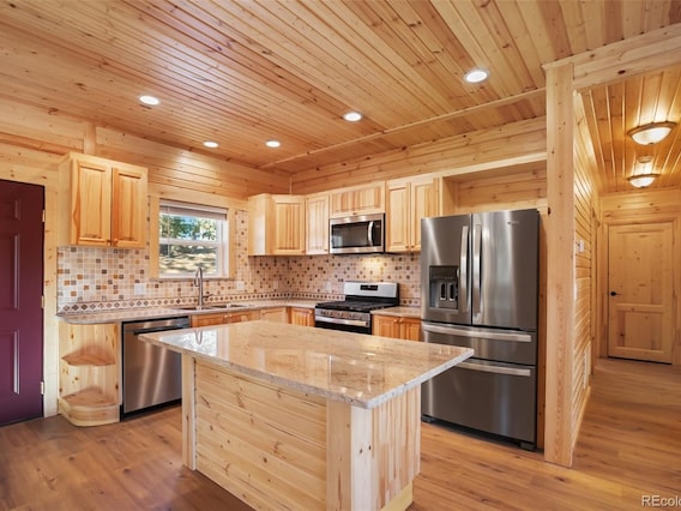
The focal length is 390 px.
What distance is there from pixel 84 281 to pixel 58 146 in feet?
4.07

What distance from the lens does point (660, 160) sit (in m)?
4.55

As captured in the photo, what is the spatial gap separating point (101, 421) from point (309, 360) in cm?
253

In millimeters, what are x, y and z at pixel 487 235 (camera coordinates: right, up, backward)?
(1148, 154, -3046)

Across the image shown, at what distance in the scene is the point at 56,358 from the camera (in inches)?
136

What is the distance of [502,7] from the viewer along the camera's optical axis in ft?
6.90

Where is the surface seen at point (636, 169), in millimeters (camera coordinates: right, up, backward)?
(3731, 1082, -4940)

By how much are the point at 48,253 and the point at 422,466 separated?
11.7 feet

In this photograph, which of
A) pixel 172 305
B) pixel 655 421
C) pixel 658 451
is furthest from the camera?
pixel 172 305

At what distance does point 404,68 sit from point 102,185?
9.10ft

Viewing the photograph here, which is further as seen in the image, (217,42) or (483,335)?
(483,335)

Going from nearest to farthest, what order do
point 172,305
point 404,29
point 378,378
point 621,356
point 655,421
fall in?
point 378,378
point 404,29
point 655,421
point 172,305
point 621,356

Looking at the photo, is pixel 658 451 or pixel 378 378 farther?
pixel 658 451

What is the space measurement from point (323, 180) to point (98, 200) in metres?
2.71

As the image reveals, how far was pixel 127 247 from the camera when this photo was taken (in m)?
3.67

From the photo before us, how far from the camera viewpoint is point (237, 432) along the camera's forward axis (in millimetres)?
2149

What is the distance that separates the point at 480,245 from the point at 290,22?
206cm

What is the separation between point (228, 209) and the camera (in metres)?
4.83

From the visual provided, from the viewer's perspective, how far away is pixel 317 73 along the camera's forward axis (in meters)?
2.80

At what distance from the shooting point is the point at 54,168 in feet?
11.4

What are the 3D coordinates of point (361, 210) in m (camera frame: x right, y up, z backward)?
(0.23, 0.50, -4.32)

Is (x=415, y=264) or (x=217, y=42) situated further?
(x=415, y=264)

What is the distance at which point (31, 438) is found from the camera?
2967mm
